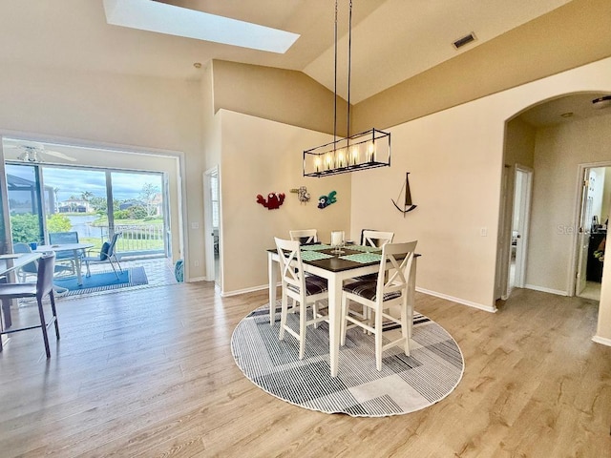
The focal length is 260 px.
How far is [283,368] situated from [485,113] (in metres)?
3.93

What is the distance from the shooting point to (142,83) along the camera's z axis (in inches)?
168

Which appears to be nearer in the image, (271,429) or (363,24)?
(271,429)

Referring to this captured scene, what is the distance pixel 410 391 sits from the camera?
1.99 meters

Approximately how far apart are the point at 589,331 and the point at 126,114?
22.4 feet

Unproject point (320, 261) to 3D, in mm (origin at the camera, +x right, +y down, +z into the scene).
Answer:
(137, 305, 2428)

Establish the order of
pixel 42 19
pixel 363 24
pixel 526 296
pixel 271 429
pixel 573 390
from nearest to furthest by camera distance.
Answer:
1. pixel 271 429
2. pixel 573 390
3. pixel 42 19
4. pixel 363 24
5. pixel 526 296

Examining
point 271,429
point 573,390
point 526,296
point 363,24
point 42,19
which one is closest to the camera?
point 271,429

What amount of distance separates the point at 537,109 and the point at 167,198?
25.2 ft

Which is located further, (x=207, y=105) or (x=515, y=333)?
(x=207, y=105)

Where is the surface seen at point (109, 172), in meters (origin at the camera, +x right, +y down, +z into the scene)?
(-5.01, -1.45, 6.69)

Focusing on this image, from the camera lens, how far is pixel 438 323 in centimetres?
313

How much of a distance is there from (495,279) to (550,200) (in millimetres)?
2074

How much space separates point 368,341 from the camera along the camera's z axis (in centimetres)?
274

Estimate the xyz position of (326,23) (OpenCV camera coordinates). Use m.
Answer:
(0.27, -2.61, 3.33)

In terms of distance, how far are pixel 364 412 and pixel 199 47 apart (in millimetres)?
4432

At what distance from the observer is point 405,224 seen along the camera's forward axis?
14.8 ft

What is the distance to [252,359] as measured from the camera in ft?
7.93

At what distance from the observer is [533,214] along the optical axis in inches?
178

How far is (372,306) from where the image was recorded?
2.28 metres

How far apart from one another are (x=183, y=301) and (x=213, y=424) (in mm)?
2447

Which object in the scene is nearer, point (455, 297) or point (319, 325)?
point (319, 325)

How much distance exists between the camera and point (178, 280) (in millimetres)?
5266
